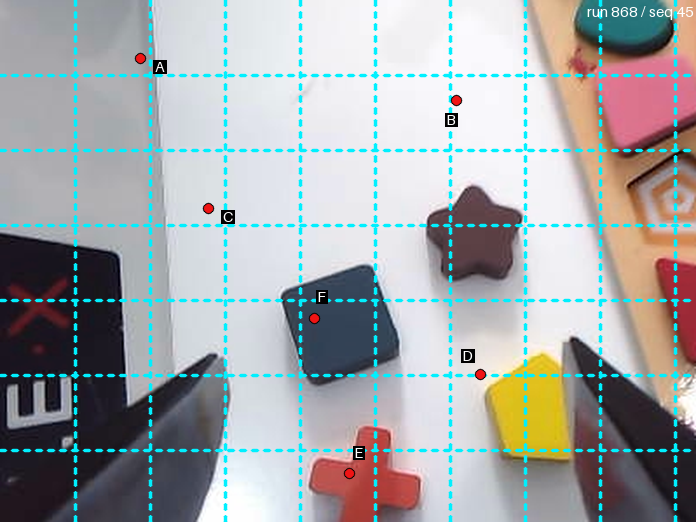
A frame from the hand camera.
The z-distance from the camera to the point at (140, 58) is 37.0cm.
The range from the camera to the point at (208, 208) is 29.3cm.
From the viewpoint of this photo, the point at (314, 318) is 26.4cm away.
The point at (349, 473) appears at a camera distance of 25.0cm.
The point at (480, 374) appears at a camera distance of 26.6cm.
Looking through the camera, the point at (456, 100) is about 29.7cm away.
